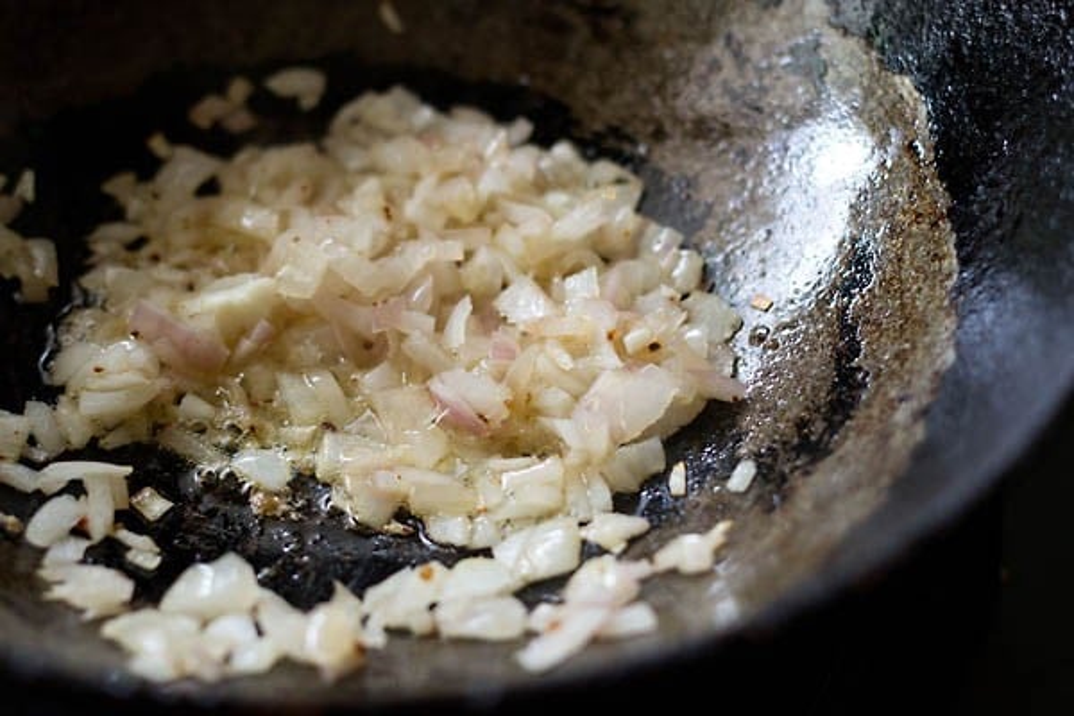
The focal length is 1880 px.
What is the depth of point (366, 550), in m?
0.289
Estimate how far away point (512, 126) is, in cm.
35.6
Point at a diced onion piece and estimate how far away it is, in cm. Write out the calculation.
Location: (92, 589)
Endpoints: (51, 579), (133, 595)
Span in the image = √((133 − 51)² + (595 − 579)²) = 84 px
Physical span ≈ 1.2 cm
Depth = focal length × physical span ÷ span in the image = 1880 × 1.2 ÷ 84 = 26.9 cm
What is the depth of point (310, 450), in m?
0.302
